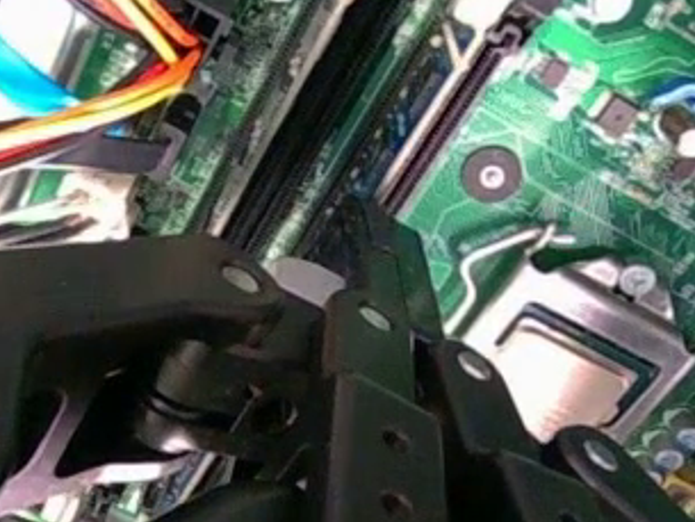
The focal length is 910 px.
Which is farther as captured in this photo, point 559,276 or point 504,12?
point 559,276

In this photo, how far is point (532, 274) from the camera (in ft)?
0.614

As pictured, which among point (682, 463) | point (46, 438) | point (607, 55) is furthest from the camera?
point (682, 463)

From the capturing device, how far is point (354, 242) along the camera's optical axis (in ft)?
0.510

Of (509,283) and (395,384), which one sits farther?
(509,283)

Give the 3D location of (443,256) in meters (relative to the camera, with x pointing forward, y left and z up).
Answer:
(0.191, -0.020, 0.001)

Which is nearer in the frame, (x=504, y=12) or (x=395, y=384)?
(x=395, y=384)

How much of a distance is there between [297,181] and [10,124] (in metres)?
0.062

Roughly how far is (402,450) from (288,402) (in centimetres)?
2.3

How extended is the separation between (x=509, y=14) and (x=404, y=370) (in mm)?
67

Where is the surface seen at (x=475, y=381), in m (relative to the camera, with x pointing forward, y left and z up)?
(0.128, -0.018, -0.017)

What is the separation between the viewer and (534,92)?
0.175m

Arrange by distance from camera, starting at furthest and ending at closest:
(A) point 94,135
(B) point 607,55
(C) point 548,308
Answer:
(C) point 548,308
(B) point 607,55
(A) point 94,135

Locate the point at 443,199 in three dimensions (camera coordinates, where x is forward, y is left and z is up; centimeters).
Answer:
(18.5, -1.9, 1.2)

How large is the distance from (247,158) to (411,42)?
3.8 centimetres

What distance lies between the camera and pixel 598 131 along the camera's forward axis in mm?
178

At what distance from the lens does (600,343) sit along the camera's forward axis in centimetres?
19.4

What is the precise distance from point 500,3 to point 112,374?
3.42 inches

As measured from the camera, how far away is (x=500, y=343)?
195mm

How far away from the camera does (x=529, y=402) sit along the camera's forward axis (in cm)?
20.1

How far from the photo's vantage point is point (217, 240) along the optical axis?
12.4cm

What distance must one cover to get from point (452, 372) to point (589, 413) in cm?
8.6

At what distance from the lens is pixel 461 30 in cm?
15.7
